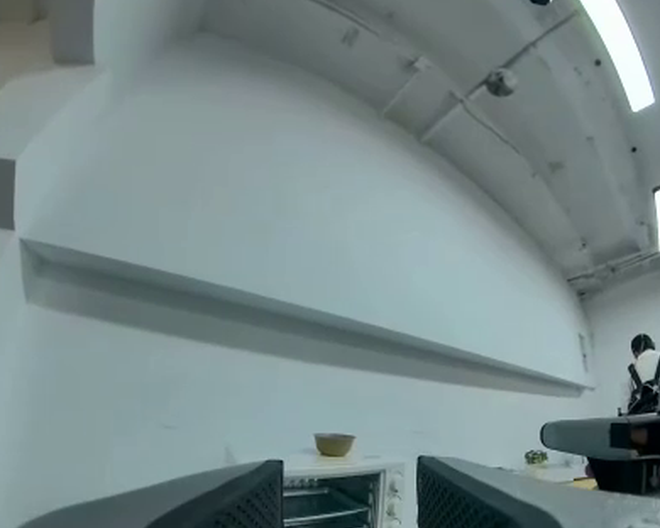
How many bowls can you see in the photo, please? There is one bowl.
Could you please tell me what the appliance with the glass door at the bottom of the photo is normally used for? Baking or heating food
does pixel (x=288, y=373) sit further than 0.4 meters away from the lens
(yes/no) Yes.
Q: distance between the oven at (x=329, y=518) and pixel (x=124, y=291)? ~0.91 meters.
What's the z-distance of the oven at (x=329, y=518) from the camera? ~0.44 meters.
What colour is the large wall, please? White
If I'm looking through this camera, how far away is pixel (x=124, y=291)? ~0.73 meters.
